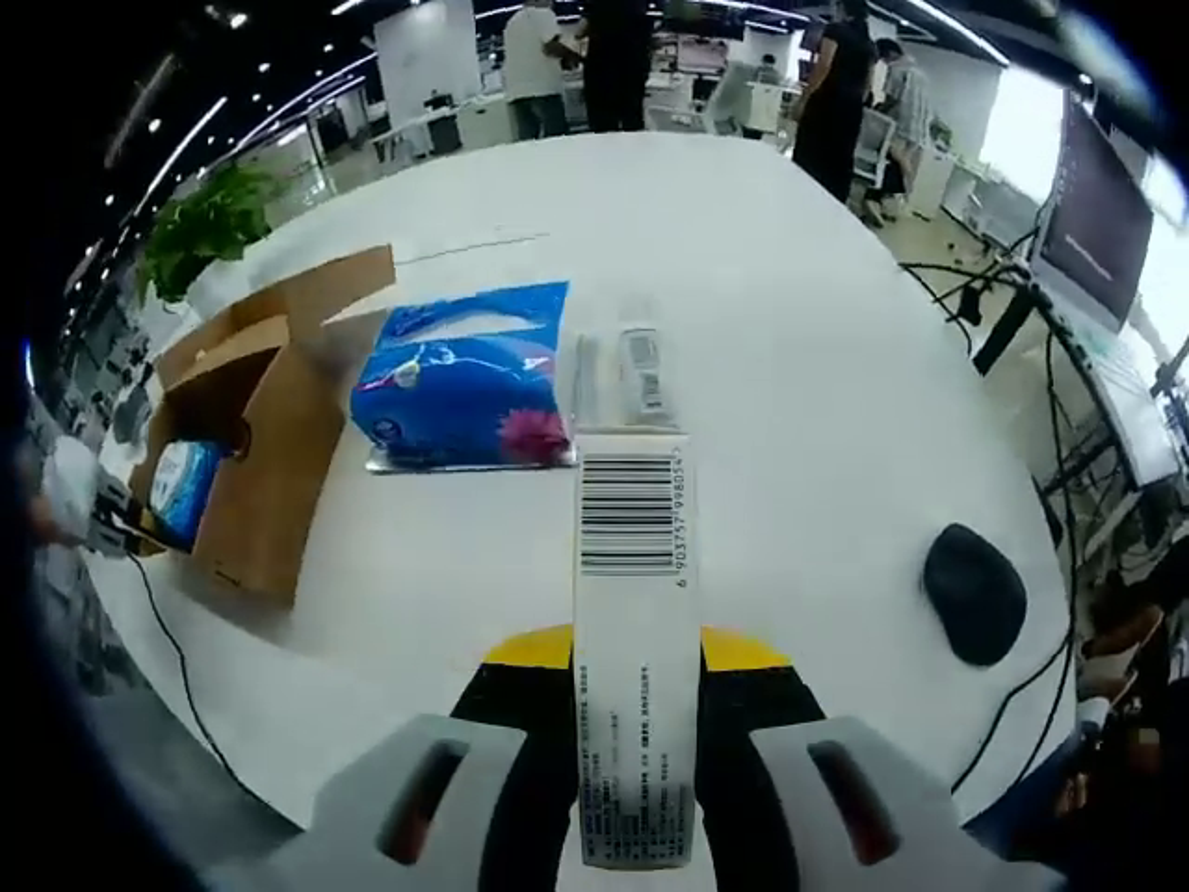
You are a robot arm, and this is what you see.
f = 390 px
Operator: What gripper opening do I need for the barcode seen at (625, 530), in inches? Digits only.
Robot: 0.8
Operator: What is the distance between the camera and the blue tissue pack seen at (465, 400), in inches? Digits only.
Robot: 7.7
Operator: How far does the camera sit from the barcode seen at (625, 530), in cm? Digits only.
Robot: 8.1
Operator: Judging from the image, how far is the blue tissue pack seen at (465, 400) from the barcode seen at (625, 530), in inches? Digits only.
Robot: 5.9
